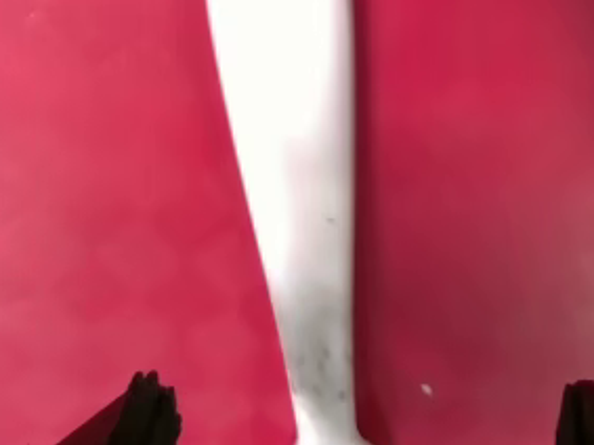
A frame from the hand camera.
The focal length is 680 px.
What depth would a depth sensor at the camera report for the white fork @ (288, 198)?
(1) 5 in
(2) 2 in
1

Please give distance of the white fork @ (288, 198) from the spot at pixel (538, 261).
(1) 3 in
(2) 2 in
2

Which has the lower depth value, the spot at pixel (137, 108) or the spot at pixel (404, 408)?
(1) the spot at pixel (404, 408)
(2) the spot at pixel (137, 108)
2

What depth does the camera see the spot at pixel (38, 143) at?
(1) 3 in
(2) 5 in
2

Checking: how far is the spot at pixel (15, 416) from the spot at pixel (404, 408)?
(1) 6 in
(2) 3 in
2

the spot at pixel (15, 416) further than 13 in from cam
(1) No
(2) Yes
1

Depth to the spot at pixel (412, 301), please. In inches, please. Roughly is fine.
6 in

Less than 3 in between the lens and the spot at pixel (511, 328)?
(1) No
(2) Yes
1

